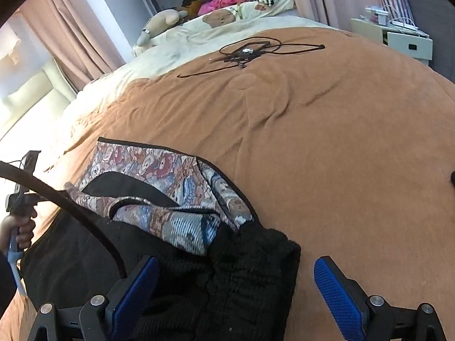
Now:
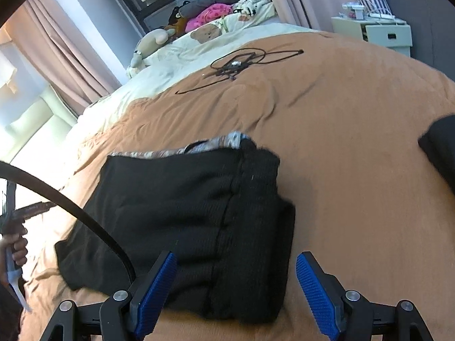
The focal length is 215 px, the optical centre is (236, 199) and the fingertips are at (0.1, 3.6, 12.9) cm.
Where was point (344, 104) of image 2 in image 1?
[369, 113]
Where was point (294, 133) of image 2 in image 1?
[310, 139]
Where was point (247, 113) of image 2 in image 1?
[255, 107]
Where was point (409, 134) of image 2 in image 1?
[439, 160]
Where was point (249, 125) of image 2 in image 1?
[257, 122]
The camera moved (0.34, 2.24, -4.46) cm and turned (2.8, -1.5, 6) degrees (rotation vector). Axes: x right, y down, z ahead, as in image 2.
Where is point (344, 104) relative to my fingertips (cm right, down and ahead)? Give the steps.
Same point in image 1: (369, 113)
Lens distortion: too large to triangulate
Estimated depth: about 24.9 cm
Right of the camera: about 15.1 cm
Down from the camera: about -13.2 cm
From the fingertips = (right, down, depth) - fingertips = (15.1, -13.2, 24.9) - (0.1, 3.6, 12.9) = (15.0, -16.8, 12.0) cm
Between the fingers? no
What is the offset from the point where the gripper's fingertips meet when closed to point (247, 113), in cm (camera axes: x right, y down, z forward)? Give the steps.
Same point in image 1: (255, 107)
Lens distortion: small
Corrected for the turn = (255, 107) rotated by (-2.8, 1.5, -6) degrees = (251, 117)
Shift in x = 251 - 247 = 4 px, too small to triangulate
Estimated depth: about 32.0 cm
Right of the camera: about 1.8 cm
Down from the camera: about -13.7 cm
From the fingertips = (right, down, depth) - fingertips = (1.8, -13.7, 32.0) - (0.1, 3.6, 12.9) = (1.7, -17.3, 19.1) cm
Between the fingers? no
